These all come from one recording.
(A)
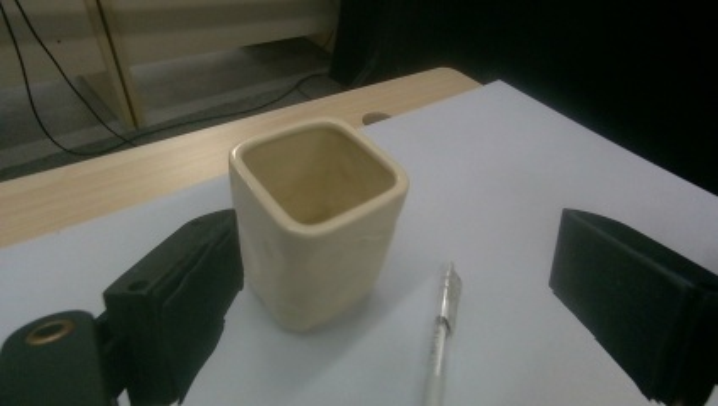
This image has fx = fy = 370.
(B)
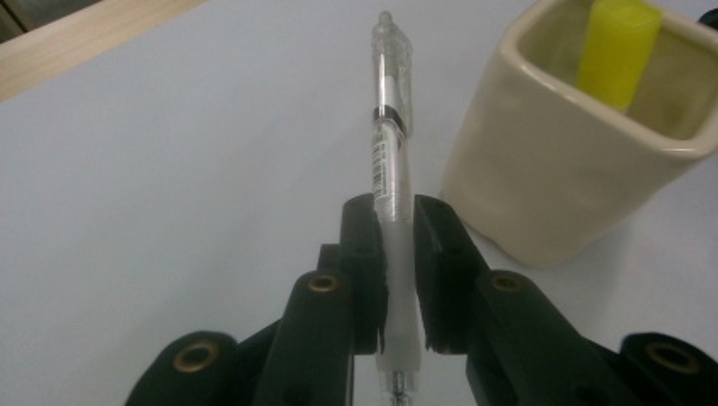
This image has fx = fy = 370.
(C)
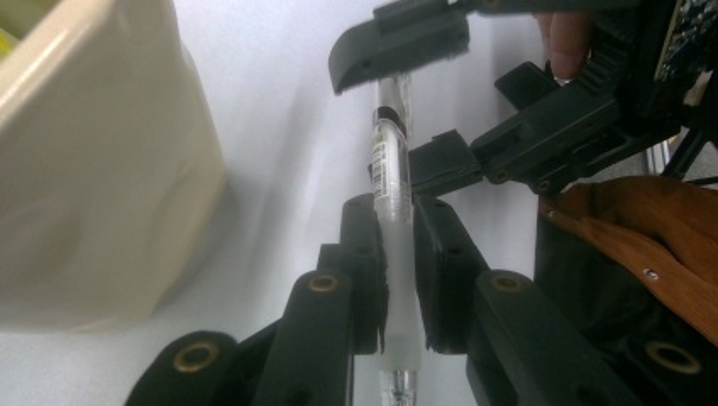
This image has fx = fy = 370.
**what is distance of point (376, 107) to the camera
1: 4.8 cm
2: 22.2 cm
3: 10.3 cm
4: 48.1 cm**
3

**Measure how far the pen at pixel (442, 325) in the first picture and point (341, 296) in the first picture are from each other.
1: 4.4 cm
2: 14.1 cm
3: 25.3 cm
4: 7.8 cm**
4

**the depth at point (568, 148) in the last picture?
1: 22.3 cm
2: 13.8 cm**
2

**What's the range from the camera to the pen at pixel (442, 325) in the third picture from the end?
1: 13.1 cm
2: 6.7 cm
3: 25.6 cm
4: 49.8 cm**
3

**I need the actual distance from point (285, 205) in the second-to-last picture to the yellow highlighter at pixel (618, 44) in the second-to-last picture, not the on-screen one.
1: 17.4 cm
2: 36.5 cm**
1

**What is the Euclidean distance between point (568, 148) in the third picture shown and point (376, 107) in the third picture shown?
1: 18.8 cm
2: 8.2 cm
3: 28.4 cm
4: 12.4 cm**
2

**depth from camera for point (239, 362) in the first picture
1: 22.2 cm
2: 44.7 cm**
1

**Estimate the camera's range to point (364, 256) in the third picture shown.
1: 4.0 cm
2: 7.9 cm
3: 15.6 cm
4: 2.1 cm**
2

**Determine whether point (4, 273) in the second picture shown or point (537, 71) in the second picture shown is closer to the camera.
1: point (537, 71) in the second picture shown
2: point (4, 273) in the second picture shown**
1

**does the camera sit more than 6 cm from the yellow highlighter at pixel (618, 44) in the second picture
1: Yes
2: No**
1

